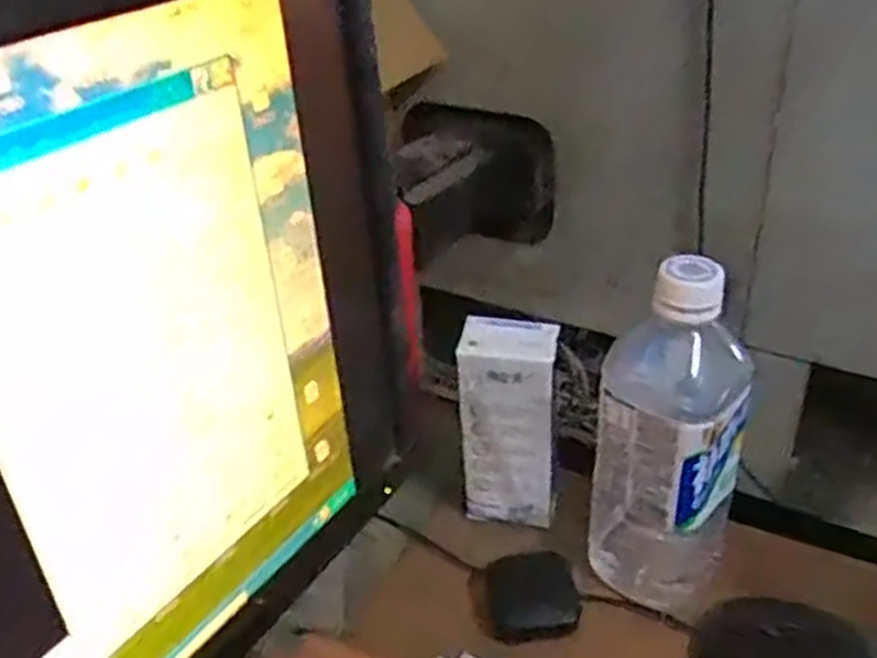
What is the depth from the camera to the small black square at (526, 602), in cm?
48.4
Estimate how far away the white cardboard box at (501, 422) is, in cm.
52.1
